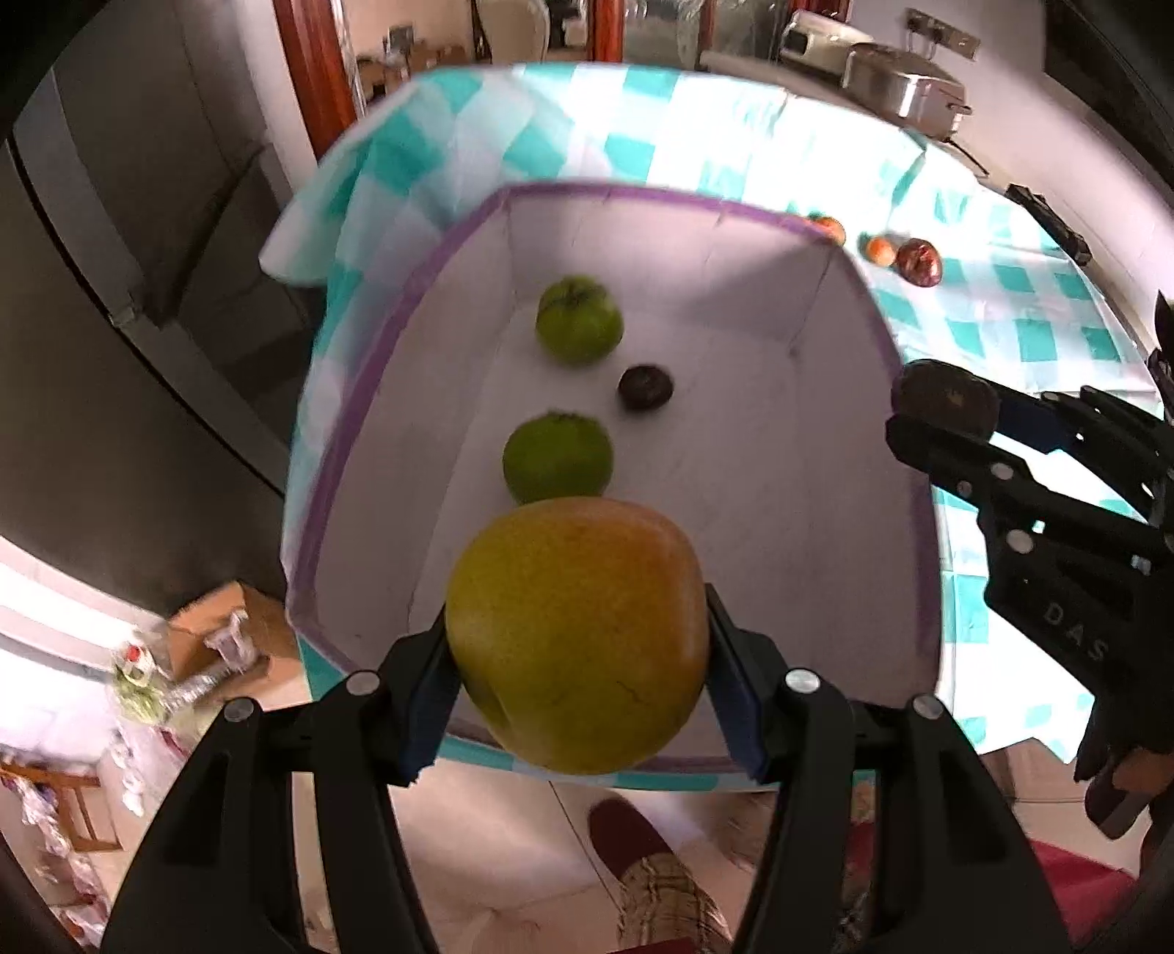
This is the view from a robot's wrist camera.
Who's closer to the camera, the yellow-orange mango or the tabletop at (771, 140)? Answer in a sentence. Answer: Comparing the yellow-orange mango with the tabletop, the nearer to the camera is the yellow-orange mango.
Width of the small dark fruit please. [inches] Answer in a sentence. Answer: The real-world width of the small dark fruit is close to 1.5 inches.
How far is the small dark fruit from me, looking through this camera (inches)? Answer in a sentence. Answer: The z-distance from the camera to the small dark fruit is 11.4 inches.
Depth estimate for the big white box, please. [inches] Answer in a sentence. Answer: The picture puts the big white box at a depth of 13.0 inches.
